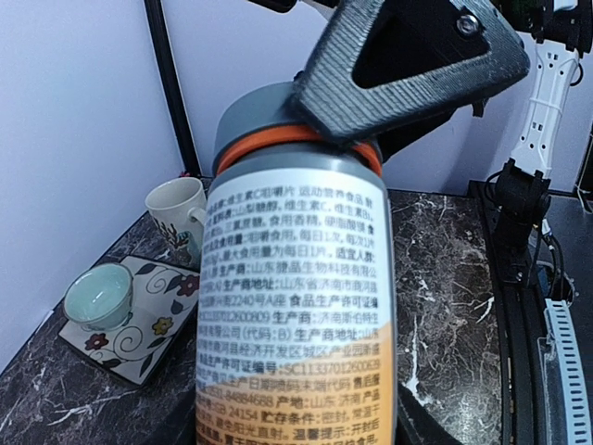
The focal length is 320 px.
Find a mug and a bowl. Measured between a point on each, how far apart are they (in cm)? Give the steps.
Mug: at (180, 209), depth ≈ 42.6 cm
Bowl: at (97, 301), depth ≈ 41.9 cm
Gap in the image plane ≈ 20.0 cm
Depth gap = 42.6 − 41.9 = 0.7 cm
Distance = √(gap in the image plane² + depth gap²) = √(20.0² + 0.7²) = 20.0 cm
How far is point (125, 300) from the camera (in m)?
0.383
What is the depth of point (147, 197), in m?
0.453
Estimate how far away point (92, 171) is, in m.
0.566
